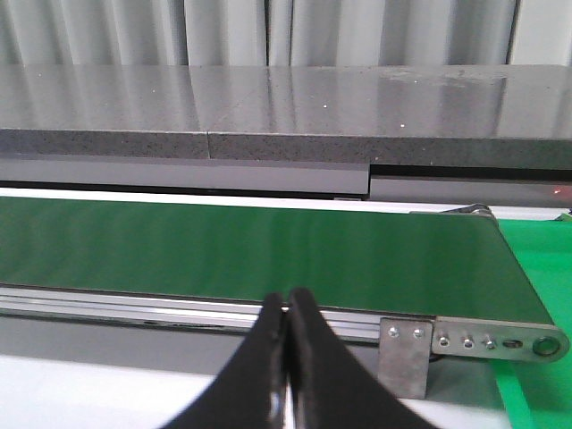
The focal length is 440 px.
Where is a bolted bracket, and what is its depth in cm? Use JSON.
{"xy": [407, 343], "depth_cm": 29.8}
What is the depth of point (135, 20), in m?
1.217
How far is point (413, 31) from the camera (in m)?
1.131
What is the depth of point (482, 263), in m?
0.348
